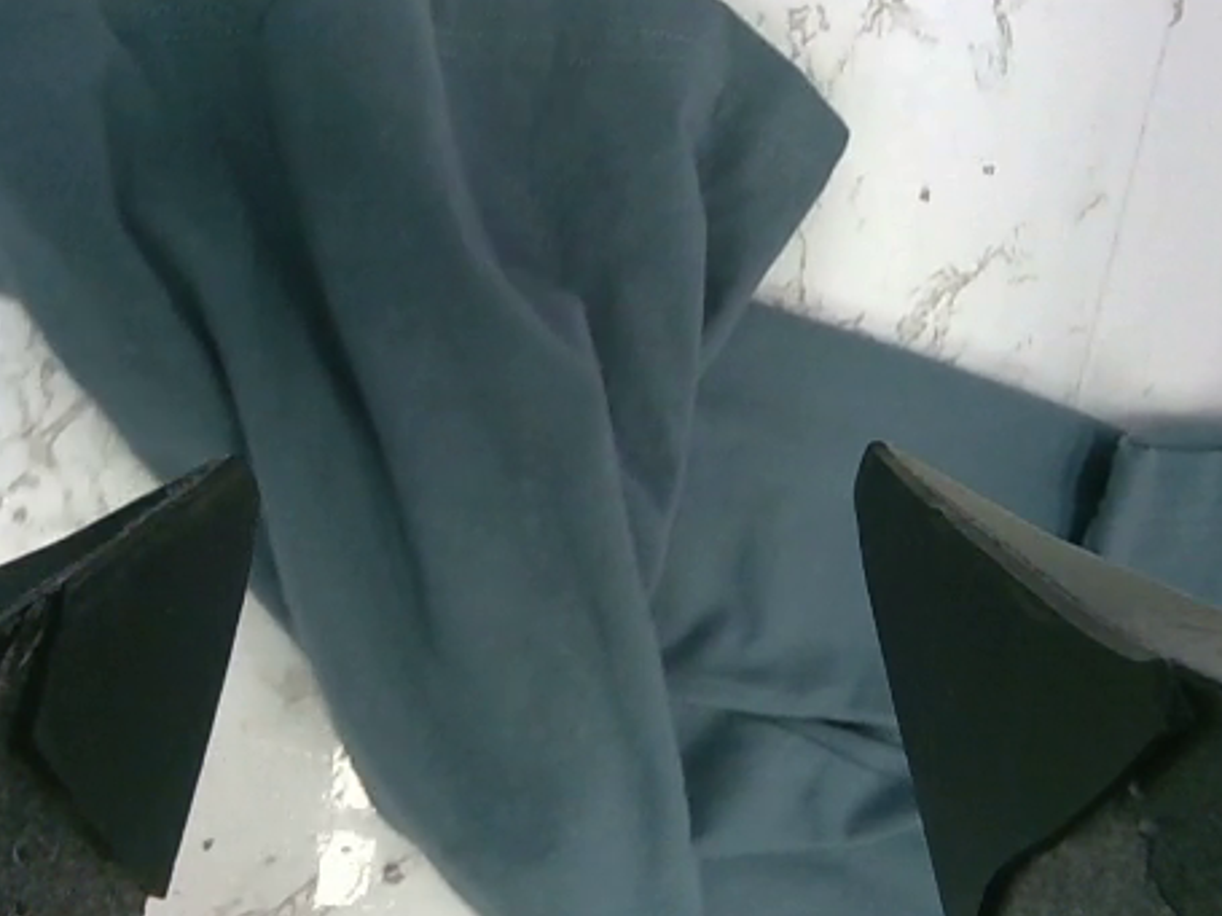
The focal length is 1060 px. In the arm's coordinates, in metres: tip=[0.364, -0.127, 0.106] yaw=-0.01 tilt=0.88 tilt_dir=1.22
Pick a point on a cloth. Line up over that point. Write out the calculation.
Cloth: pixel (401, 232)
Going straight down, the gripper lands at: (451, 432)
Gap right in the image: about -0.009 m
Gap up in the image: about 0.037 m
Image right, in the arm's axes = (cos(yaw), sin(yaw)) = (cos(-0.01), sin(-0.01)) = (1.000, -0.010)
Image up, in the arm's axes = (-sin(yaw), cos(yaw)) = (0.010, 1.000)
Move = gap right * image right + gap up * image up = -0.009 * (1.000, -0.010) + 0.037 * (0.010, 1.000) = (-0.009, 0.037) m
Goal = tip + move = (0.364, -0.127) + (-0.009, 0.037) = (0.355, -0.090) m
Distance to move = sqrt((-0.009)^2 + 0.037^2) = 0.038 m
Lined up to begin with (within 0.02 m)? 0.038 >= 0.02, so no
